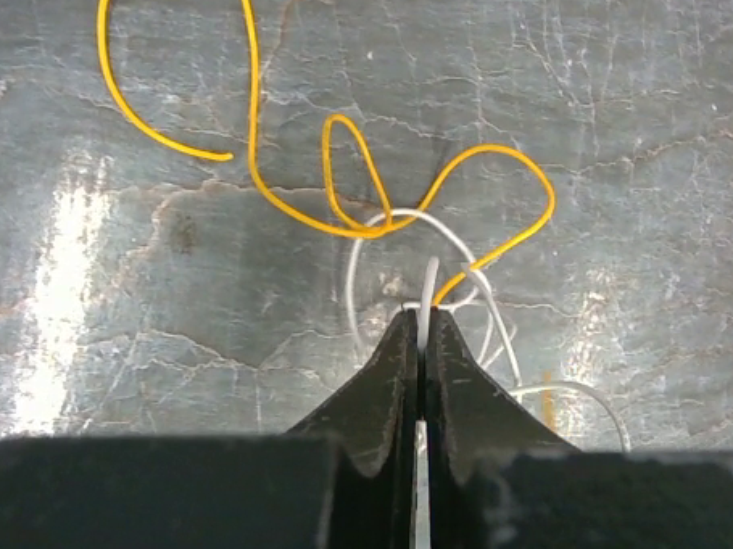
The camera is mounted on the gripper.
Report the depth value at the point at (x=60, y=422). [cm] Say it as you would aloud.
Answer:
Nineteen centimetres.
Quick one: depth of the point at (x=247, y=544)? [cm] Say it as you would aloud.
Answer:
Three centimetres.
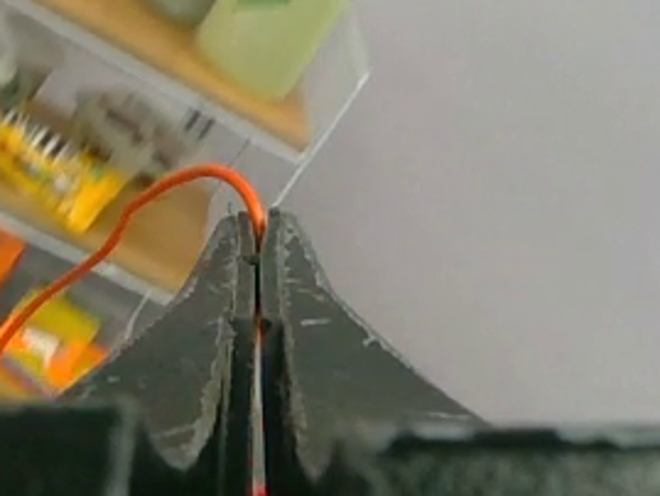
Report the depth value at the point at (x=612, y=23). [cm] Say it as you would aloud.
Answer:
Ninety-four centimetres.
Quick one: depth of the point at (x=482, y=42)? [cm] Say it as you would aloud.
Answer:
One hundred two centimetres.
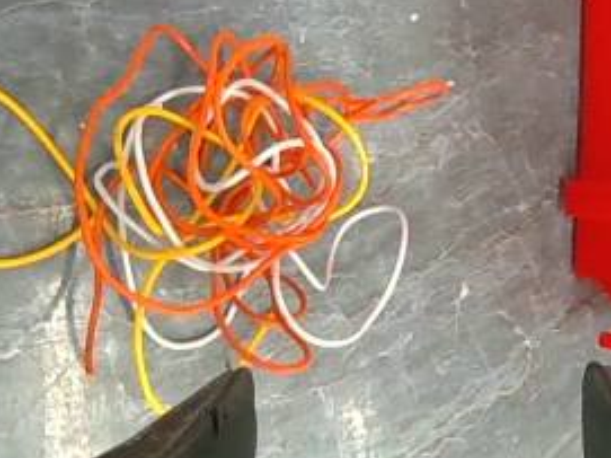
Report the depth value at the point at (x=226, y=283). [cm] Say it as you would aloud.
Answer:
Twenty-six centimetres.
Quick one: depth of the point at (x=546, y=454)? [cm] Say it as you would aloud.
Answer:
Thirty-four centimetres.
